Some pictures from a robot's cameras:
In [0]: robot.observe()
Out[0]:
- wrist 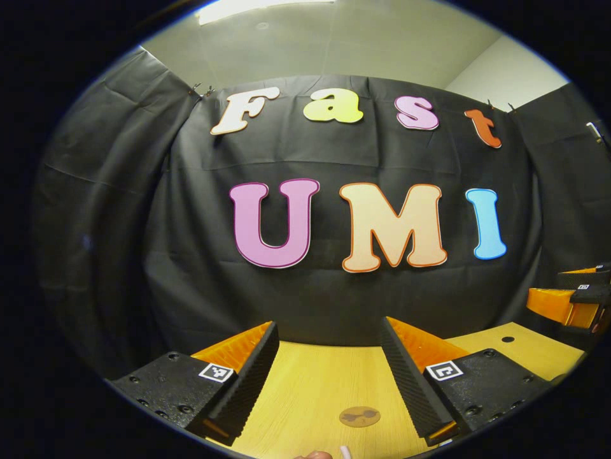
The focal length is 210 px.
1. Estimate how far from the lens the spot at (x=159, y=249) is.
Close to 67.1 centimeters.
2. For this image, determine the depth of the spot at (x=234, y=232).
Around 65.3 centimeters.
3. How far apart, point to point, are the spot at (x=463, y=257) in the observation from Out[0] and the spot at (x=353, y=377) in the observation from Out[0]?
I'd say 53.7 centimeters.
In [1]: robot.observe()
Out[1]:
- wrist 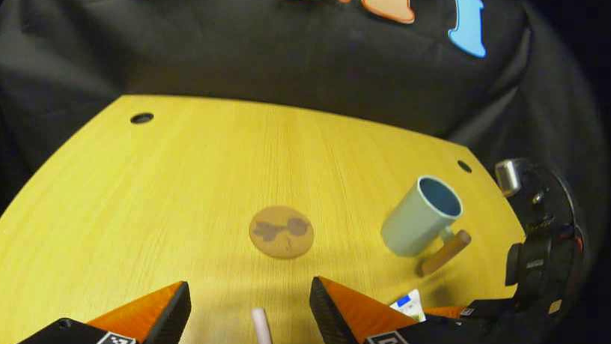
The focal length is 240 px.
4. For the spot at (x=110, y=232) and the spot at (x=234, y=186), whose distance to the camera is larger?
It's the spot at (x=234, y=186).
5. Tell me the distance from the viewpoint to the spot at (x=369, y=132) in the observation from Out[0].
Close to 60.4 centimeters.
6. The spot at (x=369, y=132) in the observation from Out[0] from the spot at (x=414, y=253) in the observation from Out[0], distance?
approx 48.1 centimeters
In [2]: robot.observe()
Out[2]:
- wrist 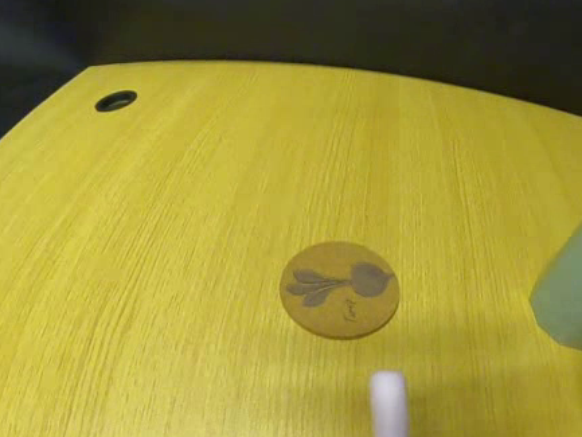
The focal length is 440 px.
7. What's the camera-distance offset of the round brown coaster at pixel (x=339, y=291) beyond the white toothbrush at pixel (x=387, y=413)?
Around 14.3 centimeters, I think.
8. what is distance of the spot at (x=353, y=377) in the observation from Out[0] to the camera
Roughly 42.3 centimeters from the viewpoint.
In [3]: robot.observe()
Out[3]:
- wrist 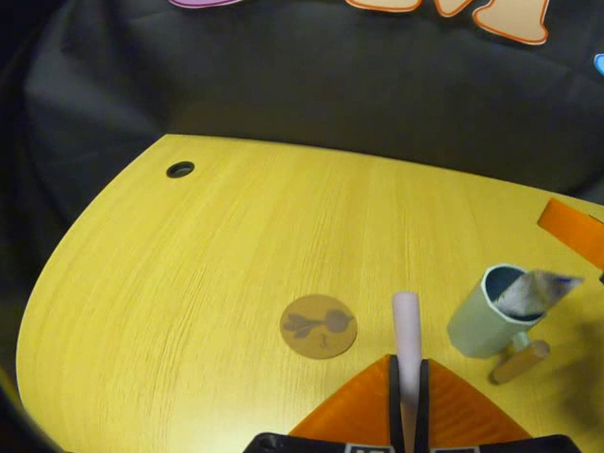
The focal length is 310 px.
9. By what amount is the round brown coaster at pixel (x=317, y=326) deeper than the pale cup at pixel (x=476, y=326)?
7.7 centimeters more distance.
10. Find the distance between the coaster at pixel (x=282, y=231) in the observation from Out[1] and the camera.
Around 29.2 centimeters.
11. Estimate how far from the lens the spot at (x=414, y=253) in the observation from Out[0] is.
Looks like 54.9 centimeters.
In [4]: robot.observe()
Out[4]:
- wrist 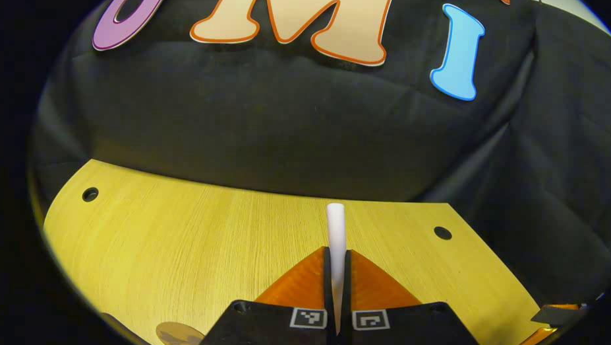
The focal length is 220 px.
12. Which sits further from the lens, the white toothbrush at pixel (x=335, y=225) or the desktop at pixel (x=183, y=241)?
It's the desktop.
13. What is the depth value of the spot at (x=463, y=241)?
It's roughly 41.4 centimeters from the lens.
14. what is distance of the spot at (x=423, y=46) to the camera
That's 30.3 centimeters.
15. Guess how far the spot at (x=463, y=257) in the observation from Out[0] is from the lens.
Maybe 49.3 centimeters.
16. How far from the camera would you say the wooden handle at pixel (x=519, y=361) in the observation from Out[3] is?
I'd estimate 21.2 centimeters.
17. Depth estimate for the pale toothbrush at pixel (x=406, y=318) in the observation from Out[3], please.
13.0 centimeters.
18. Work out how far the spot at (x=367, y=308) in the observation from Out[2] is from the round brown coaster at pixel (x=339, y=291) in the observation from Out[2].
Straight line: 2.2 centimeters.
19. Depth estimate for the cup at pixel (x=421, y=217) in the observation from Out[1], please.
I'd estimate 26.6 centimeters.
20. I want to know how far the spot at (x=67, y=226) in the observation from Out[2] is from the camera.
I'd estimate 31.0 centimeters.
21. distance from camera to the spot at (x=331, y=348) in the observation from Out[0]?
It's roughly 59.4 centimeters from the lens.
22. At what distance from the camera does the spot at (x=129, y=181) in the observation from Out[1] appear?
28.8 centimeters, roughly.
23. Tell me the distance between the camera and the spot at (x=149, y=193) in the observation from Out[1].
That's 28.2 centimeters.
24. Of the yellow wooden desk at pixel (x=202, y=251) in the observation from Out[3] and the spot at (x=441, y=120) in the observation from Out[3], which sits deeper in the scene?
Looks like the spot at (x=441, y=120) in the observation from Out[3].
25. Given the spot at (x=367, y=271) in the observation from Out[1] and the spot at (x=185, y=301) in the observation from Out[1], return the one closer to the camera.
The spot at (x=185, y=301) in the observation from Out[1] sits closer.
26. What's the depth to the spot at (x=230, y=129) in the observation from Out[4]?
37.3 centimeters or so.
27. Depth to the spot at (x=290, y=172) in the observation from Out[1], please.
Roughly 39.8 centimeters.
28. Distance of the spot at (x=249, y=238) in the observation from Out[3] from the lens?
Looks like 43.3 centimeters.
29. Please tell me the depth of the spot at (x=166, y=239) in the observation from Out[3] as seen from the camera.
About 42.5 centimeters.
